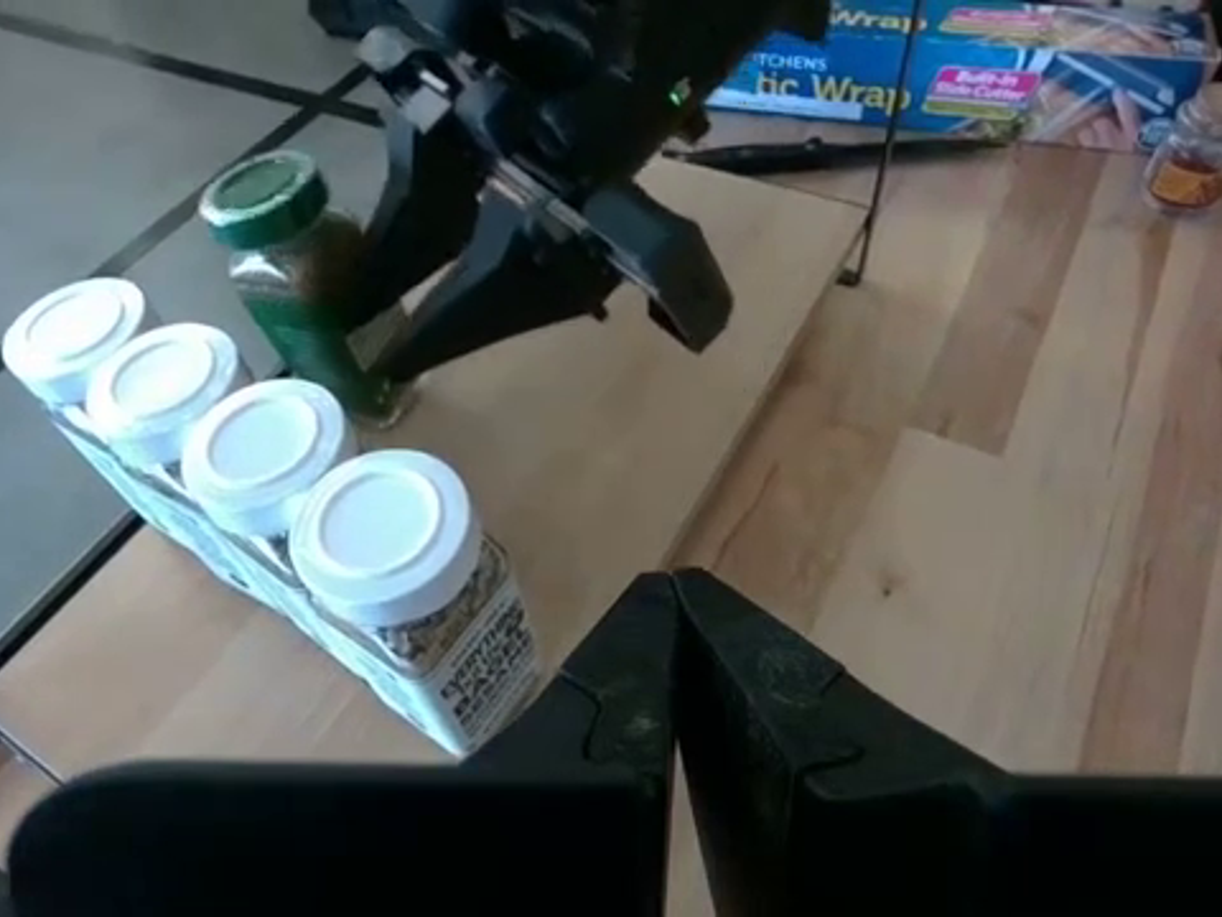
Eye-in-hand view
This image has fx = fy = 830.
To get the green lid @ <266, 194> to the position of the white-capped jar @ <403, 569>, move it in camera terms 67 mm to the right, 116 mm down and 90 mm back.
Along the image's vertical axis, the green-capped jar @ <294, 240> is displaced from the white-capped jar @ <403, 569> in this direction: up.
Answer: to be horizontally centred in the photo, the green-capped jar @ <294, 240> moves right.
the depth move for the white-capped jar @ <403, 569> to reach the green-capped jar @ <294, 240>, relative to the camera, is farther
